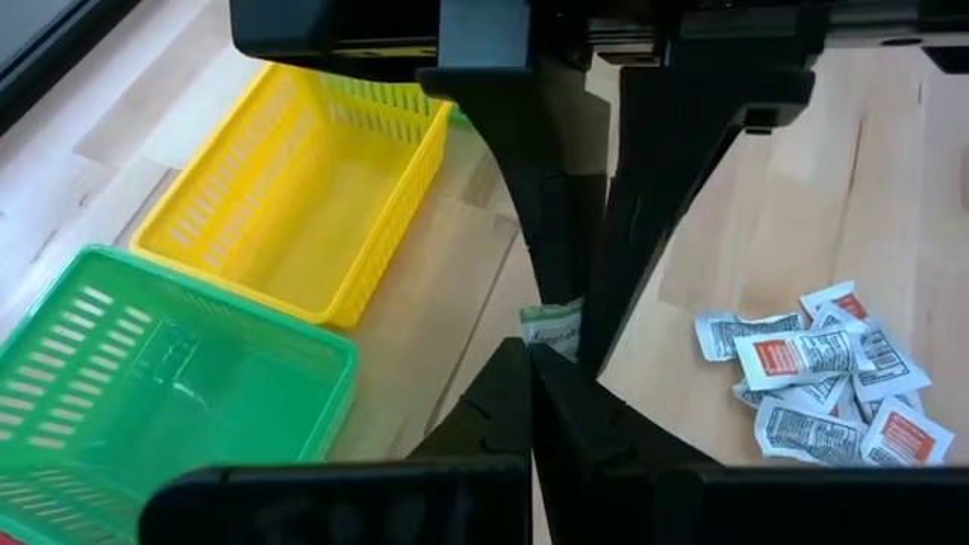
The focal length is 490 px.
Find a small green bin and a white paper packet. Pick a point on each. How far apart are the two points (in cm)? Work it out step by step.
Small green bin: pixel (167, 380), depth ≈ 26.1 cm
White paper packet: pixel (806, 436), depth ≈ 23.5 cm
Difference in the image plane ≈ 32.7 cm
Depth difference = 26.1 - 23.5 = 2.6 cm
Total distance = √(difference in the image plane² + depth difference²) = √(32.7² + 2.6²) = 32.8 cm
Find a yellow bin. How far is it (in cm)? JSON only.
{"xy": [277, 221], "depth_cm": 30.0}
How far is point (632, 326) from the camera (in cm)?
27.0
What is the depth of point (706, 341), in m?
0.26
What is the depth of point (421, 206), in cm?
30.5
